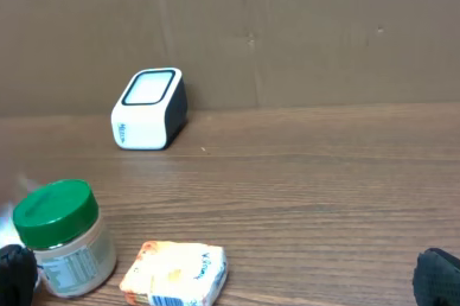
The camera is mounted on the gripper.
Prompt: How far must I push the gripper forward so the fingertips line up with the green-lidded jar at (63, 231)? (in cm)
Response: 17.2

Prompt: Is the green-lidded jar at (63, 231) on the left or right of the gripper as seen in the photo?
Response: left

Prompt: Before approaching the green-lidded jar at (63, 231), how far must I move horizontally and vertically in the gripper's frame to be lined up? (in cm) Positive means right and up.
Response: [-13.7, -13.5]

